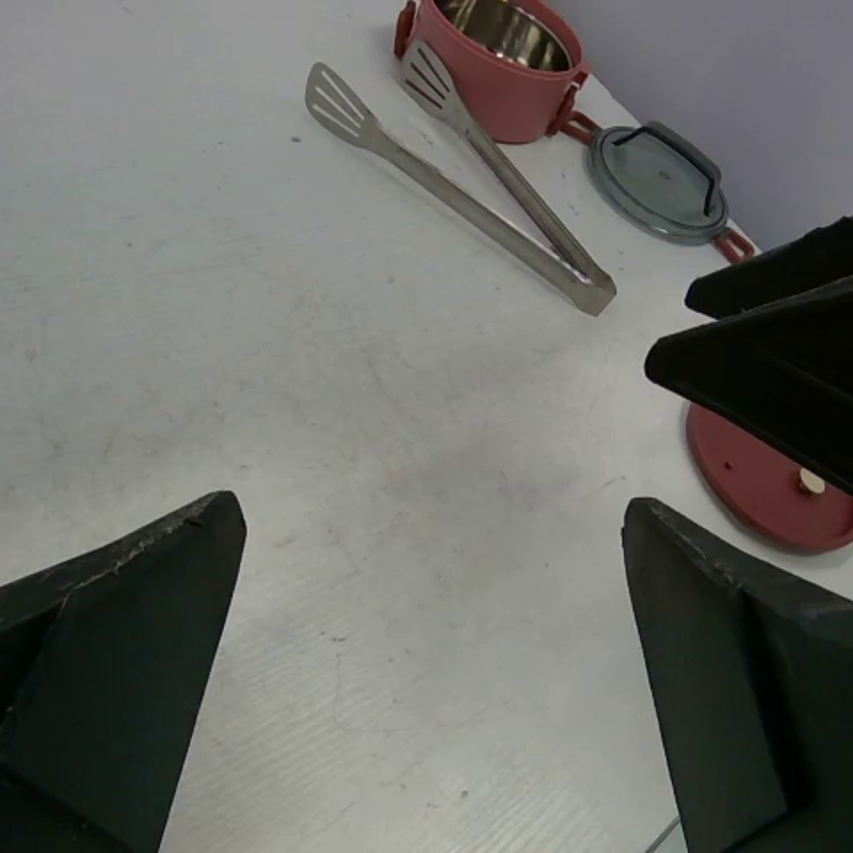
Query: Please estimate how far the handle at pixel (587, 294) lies ahead of the gripper tips along its pointing axis. I need it in mm.
Result: 315 mm
Query: The gripper must shift which way to line up with the handle at pixel (587, 294), left or right?
Result: Right
